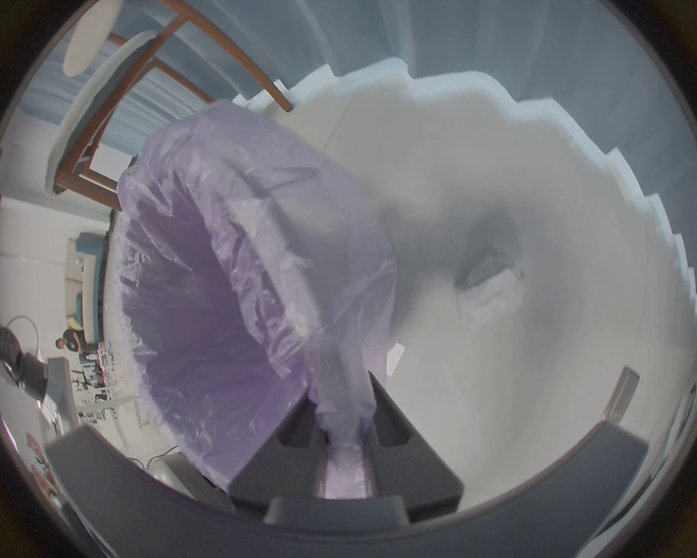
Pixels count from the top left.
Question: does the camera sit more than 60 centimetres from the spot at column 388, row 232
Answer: no

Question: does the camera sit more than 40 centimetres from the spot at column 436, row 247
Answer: no

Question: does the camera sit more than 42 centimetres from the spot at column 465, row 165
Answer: no

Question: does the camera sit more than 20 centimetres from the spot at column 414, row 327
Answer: yes

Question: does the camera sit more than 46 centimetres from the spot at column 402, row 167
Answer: no

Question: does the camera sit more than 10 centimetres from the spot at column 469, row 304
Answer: yes

